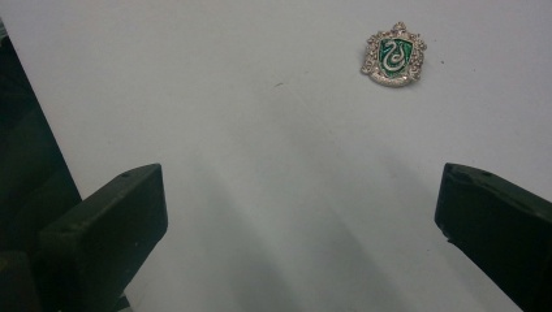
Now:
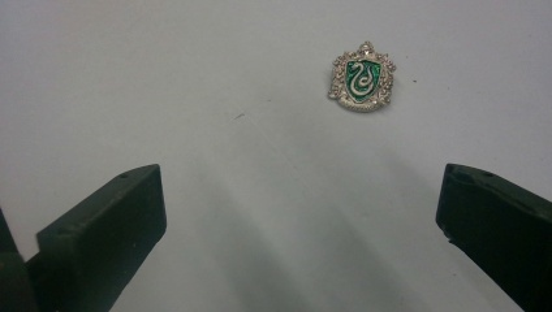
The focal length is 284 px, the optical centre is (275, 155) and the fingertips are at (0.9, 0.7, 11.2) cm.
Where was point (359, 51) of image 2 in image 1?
[393, 31]
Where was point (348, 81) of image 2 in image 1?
[381, 57]
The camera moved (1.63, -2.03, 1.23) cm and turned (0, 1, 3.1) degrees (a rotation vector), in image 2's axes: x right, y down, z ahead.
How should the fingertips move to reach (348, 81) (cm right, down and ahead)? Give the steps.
Same point in image 1: (381, 57)
Lens distortion: small
Without the rotation = (381, 57) rotated by (0, -1, -3.1) degrees = (370, 52)
Disparity in y = 52 - 81 = -29 px
Pixels from centre = 52 - 155 = -103 px
Depth = (focal length * move down - pixels from centre * move ahead) / disparity = (284 * (-2.03) - (-103) * 1.23) / (-29) = (-576.52 - (-126.69)) / (-29) = -449.83 / (-29) = 15.5 cm
Right of the camera = (x - centre x) * depth / focal length = (348 - 275) * 15.5 / 284 = 4.0 cm
Down from the camera = (y - centre y) * depth / focal length = (81 - 155) * 15.5 / 284 = -4.0 cm
Offset = (right, down, depth) - fingertips = (4.0, -4.0, 15.5) - (0.9, 0.7, 11.2) = (3.1, -4.7, 4.3) cm
Between the fingers? no
